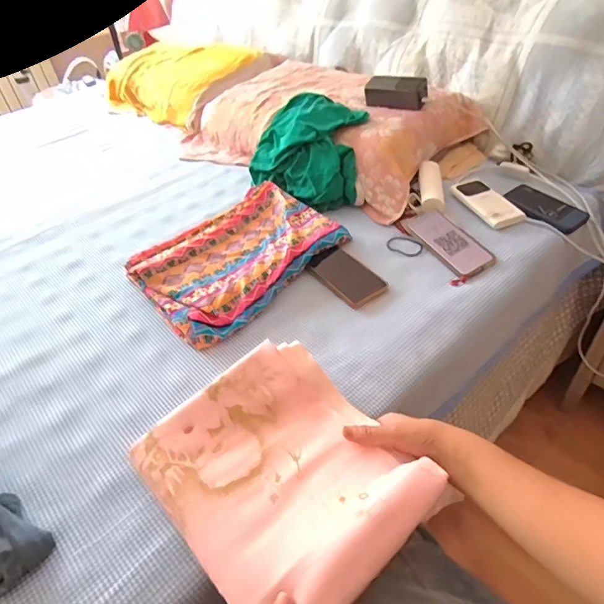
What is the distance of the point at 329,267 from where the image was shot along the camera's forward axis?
29.97 inches

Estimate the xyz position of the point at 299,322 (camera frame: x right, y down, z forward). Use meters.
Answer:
(-0.003, 0.033, 0.688)

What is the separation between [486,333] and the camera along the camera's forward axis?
0.676m

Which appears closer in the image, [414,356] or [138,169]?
[414,356]

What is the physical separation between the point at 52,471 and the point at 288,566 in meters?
0.327

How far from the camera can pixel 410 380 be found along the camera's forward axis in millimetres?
606

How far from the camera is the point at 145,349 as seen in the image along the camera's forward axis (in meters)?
0.687

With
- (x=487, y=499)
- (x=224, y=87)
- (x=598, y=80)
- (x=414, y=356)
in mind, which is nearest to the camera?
(x=487, y=499)

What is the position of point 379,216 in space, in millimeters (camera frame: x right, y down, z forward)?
(153, -168, 864)

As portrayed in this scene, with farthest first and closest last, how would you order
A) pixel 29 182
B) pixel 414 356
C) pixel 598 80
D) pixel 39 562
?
pixel 29 182, pixel 598 80, pixel 414 356, pixel 39 562

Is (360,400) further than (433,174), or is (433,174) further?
(433,174)

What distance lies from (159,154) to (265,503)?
1.038 meters

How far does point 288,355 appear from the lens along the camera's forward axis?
0.559 meters

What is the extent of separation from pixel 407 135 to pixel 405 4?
472 millimetres

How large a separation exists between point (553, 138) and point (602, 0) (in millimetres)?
253

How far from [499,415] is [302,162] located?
0.625 m

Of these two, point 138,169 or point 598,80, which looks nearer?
point 598,80

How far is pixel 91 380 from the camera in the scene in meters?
0.651

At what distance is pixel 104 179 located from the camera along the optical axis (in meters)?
1.148

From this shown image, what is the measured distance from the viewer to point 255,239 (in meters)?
0.826

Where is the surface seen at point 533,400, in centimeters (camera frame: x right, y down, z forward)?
(56.1, 23.8, 106.3)

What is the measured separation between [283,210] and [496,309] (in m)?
0.432

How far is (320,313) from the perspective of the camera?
0.698 m
